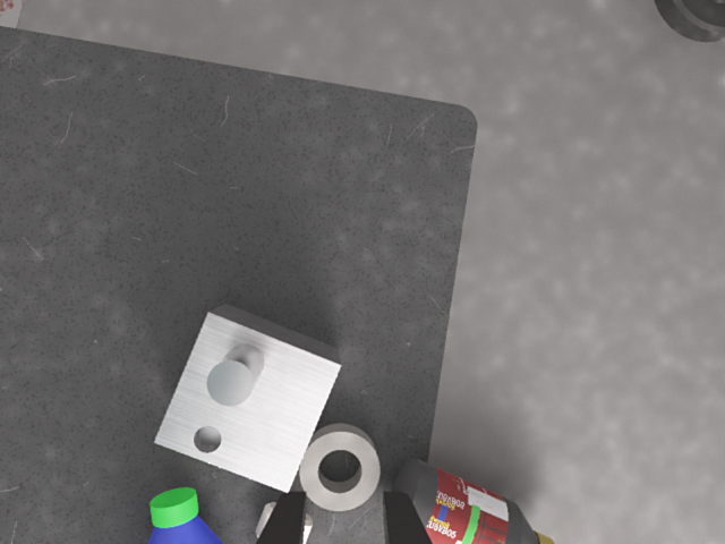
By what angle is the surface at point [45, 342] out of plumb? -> Approximately 90 degrees.
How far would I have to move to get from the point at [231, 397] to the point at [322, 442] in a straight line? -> Approximately 0.122 m.
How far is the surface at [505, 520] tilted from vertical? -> Approximately 43 degrees.
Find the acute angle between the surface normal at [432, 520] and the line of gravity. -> Approximately 6 degrees.
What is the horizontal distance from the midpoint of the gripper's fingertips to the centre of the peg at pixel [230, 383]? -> Approximately 0.056 m.
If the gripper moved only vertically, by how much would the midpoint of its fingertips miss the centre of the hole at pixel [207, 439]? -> Approximately 0.101 m.
